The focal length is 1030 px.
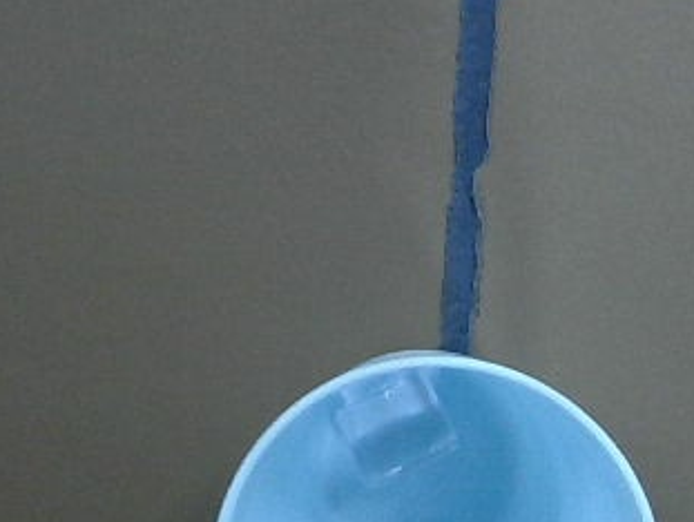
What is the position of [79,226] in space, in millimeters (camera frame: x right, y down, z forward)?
(-67, -9, 260)

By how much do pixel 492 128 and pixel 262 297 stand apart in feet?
0.234

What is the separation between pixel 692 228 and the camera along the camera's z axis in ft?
0.838

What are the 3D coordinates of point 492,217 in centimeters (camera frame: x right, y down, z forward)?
(3.6, -1.1, 25.7)

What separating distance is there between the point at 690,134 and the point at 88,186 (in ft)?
0.495

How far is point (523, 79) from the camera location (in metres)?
0.255

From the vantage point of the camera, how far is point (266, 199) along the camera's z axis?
258mm

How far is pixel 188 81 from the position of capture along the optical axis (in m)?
0.257

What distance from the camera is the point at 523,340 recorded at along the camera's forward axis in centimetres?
25.8

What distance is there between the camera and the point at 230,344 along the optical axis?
0.260m

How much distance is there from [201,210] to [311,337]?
0.042 meters

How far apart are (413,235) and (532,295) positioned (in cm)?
3.3

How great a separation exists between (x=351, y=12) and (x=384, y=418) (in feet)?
0.330

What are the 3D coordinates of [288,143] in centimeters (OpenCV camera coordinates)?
(-1.5, -2.9, 25.7)

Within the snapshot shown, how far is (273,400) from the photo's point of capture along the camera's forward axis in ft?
0.856

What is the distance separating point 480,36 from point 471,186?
3.7 cm

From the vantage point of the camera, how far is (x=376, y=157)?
0.257 metres

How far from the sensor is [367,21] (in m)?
0.255
